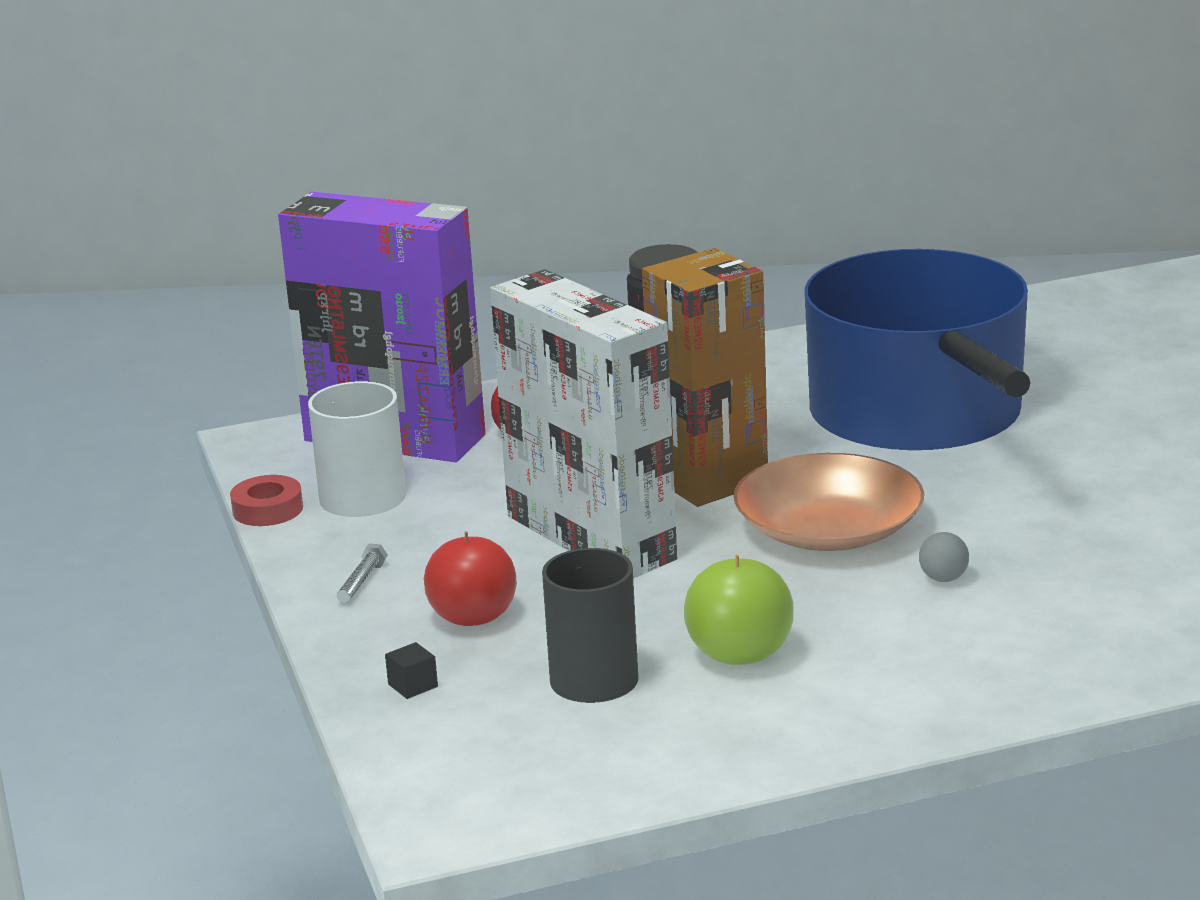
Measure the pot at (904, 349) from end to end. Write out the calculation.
Real size ≈ 19.2 cm
Edge pixels: (807, 352), (1024, 346)
Size in pixels = √((1024 − 807)² + (352 − 346)²) = 217 px
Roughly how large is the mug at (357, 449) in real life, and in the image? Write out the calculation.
Real size ≈ 12.1 cm
Edge pixels: (350, 382), (365, 515)
Size in pixels = √((365 − 350)² + (515 − 382)²) = 134 px
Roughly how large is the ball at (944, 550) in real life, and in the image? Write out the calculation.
Real size ≈ 3.9 cm
Edge pixels: (944, 532), (944, 581)
Size in pixels = 581 − 532 = 49 px
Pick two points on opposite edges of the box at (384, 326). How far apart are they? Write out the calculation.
Real size ≈ 16.8 cm
Edge pixels: (292, 334), (476, 319)
Size in pixels = √((476 − 292)² + (334 − 319)²) = 185 px
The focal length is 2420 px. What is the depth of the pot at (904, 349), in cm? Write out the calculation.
Depth = focal length × real size ÷ size in pixels = 2420 × 19.2 ÷ 217 = 214.1 cm
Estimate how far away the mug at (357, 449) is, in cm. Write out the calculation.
Depth = focal length × real size ÷ size in pixels = 2420 × 12.1 ÷ 134 = 218.5 cm
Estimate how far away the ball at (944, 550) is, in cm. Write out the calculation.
Depth = focal length × real size ÷ size in pixels = 2420 × 3.9 ÷ 49 = 192.6 cm
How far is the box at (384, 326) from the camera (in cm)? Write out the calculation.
Depth = focal length × real size ÷ size in pixels = 2420 × 16.8 ÷ 185 = 219.8 cm
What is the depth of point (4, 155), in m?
4.523
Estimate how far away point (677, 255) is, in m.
2.227
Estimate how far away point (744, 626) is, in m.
1.787
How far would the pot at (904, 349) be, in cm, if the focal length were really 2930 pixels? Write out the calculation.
Depth = focal length × real size ÷ size in pixels = 2930 × 19.2 ÷ 217 = 259.2 cm
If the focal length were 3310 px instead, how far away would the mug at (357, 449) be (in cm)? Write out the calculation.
Depth = focal length × real size ÷ size in pixels = 3310 × 12.1 ÷ 134 = 298.9 cm
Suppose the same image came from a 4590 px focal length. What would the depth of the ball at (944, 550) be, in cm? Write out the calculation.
Depth = focal length × real size ÷ size in pixels = 4590 × 3.9 ÷ 49 = 365.3 cm
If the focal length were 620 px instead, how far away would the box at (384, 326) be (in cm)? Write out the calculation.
Depth = focal length × real size ÷ size in pixels = 620 × 16.8 ÷ 185 = 56.3 cm
